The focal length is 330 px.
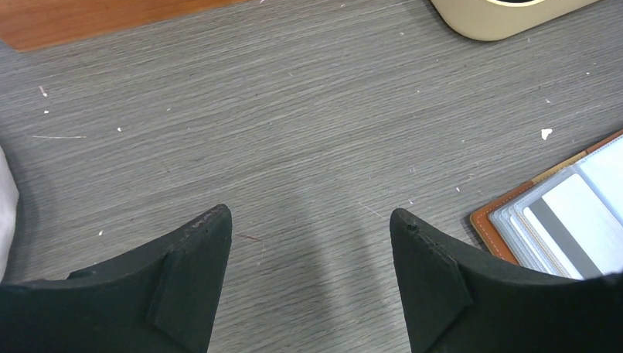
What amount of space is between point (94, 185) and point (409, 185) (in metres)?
0.212

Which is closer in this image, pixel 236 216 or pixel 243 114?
pixel 236 216

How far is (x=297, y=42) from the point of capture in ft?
0.852

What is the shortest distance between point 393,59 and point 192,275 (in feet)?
0.718

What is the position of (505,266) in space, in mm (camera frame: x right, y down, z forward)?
(48, 22, 81)

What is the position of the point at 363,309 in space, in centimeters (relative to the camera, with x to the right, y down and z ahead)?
(3.2, 8.1, 20.3)

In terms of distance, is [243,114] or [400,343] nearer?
[400,343]

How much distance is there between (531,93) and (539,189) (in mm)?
85

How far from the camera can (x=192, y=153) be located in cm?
23.2

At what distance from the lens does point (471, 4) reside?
230mm

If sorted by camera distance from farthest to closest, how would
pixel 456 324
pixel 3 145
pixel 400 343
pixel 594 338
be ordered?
pixel 3 145, pixel 400 343, pixel 456 324, pixel 594 338

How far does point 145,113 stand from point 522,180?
270mm

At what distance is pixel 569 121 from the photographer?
24.3 centimetres

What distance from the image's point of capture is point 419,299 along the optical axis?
10.7 centimetres

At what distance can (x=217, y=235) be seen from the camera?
128mm

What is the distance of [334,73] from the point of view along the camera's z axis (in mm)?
252

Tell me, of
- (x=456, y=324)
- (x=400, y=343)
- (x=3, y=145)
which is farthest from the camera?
(x=3, y=145)

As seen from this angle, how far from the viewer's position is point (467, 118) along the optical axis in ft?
0.796

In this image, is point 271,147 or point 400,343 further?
point 271,147

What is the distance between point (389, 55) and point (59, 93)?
0.248 metres

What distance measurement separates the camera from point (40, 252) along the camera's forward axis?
210 millimetres

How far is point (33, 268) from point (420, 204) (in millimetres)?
250

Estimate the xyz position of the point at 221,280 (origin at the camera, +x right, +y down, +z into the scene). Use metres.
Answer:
(-0.036, 0.042, 0.134)
